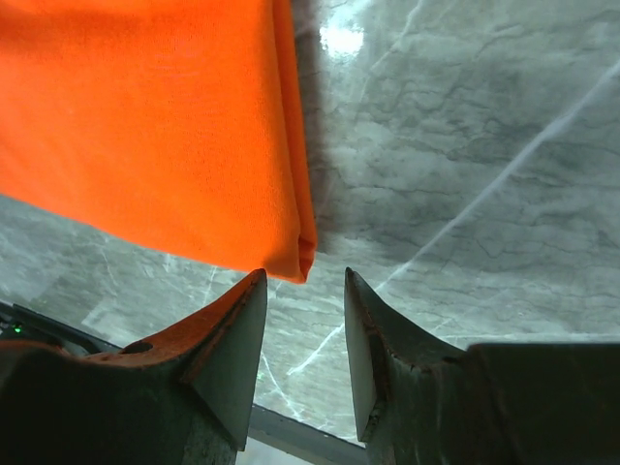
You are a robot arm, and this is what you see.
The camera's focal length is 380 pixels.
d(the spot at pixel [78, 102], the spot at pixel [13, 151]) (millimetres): 66
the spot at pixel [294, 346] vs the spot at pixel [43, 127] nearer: spot at pixel [43, 127]
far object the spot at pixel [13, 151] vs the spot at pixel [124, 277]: spot at pixel [124, 277]
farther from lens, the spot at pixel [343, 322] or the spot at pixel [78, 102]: spot at pixel [343, 322]
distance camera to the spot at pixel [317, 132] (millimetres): 126
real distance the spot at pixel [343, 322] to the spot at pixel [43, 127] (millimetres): 161
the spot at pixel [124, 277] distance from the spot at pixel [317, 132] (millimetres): 213
